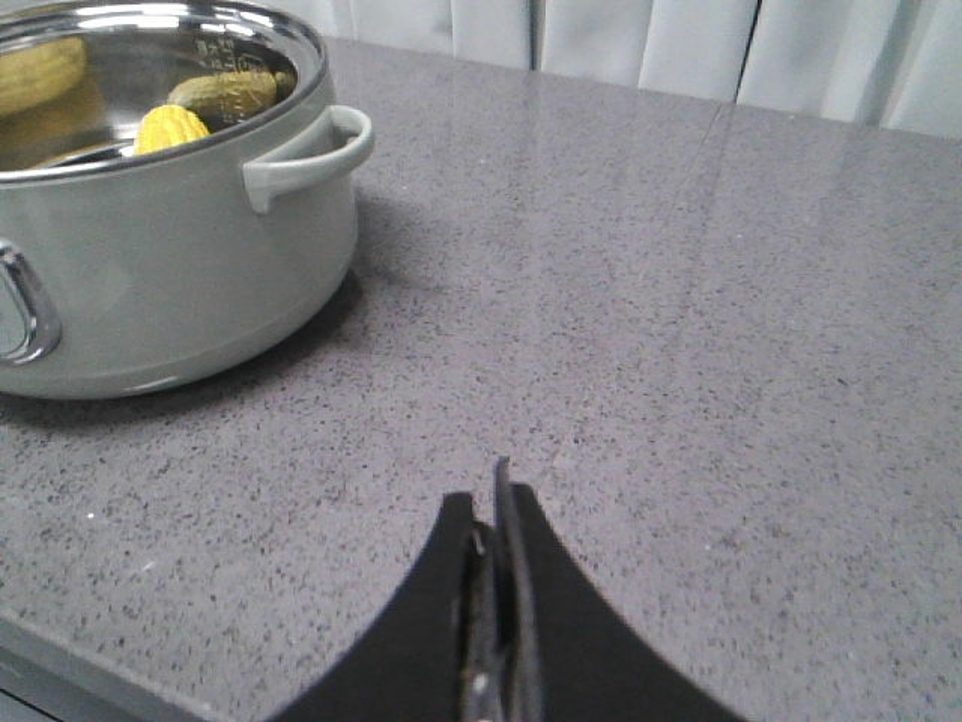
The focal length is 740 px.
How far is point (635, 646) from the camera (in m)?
0.073
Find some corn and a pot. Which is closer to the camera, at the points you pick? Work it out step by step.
Corn: pixel (169, 127), depth ≈ 41.9 cm
Pot: pixel (155, 269), depth ≈ 32.3 cm
Compare the depths: 32.3 < 41.9
Answer: pot
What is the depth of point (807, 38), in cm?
63.7
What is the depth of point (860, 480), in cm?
34.8
